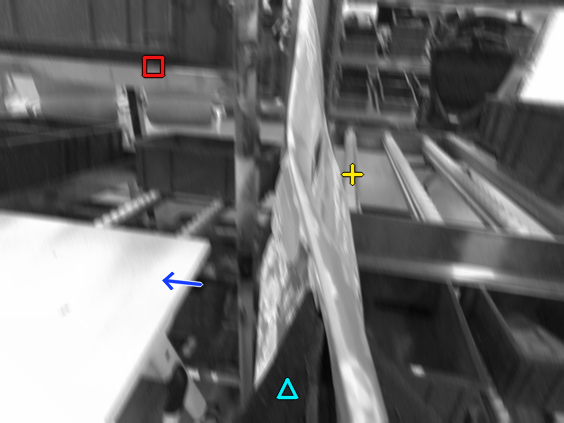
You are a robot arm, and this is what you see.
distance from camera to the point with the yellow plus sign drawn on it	84.6 centimeters.
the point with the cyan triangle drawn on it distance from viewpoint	6.4 centimeters.
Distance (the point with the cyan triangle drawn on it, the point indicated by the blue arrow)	63.3 centimeters.
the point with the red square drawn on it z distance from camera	58.7 centimeters.
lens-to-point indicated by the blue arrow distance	65.1 centimeters.
